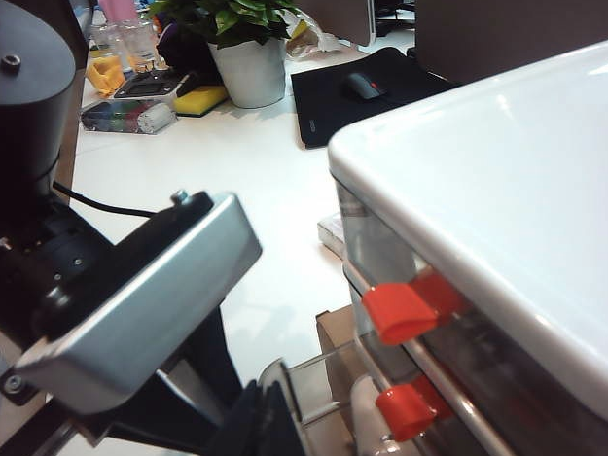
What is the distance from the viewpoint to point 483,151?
5.30 inches

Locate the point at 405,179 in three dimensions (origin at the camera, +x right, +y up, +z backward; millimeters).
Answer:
(29, 14, -127)

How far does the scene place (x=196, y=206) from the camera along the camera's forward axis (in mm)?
137

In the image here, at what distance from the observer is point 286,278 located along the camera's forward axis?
48.5 centimetres

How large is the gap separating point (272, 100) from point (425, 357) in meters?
0.88

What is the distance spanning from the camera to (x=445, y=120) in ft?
0.51

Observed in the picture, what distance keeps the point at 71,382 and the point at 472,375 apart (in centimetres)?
10.4

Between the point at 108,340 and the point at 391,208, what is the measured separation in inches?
3.16

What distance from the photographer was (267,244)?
54.2 centimetres

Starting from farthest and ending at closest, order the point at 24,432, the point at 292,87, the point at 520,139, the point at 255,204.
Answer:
the point at 292,87 → the point at 255,204 → the point at 24,432 → the point at 520,139

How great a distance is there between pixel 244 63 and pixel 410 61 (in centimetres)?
35.4

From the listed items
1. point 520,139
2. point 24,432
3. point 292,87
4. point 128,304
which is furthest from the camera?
point 292,87

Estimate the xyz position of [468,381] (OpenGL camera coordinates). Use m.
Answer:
(0.045, -0.042, -0.121)

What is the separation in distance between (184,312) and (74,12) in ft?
9.25

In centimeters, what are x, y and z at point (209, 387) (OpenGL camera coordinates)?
(-4.2, -7.0, -19.6)

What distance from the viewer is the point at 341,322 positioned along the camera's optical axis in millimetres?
298

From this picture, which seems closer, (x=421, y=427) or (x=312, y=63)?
(x=421, y=427)

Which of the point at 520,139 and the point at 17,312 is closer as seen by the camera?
the point at 520,139

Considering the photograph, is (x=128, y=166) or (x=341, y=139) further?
(x=128, y=166)

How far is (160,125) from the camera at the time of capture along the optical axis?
3.055 ft

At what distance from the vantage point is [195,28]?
0.85m

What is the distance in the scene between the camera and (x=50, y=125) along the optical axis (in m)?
0.17

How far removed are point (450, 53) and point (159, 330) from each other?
0.83 meters
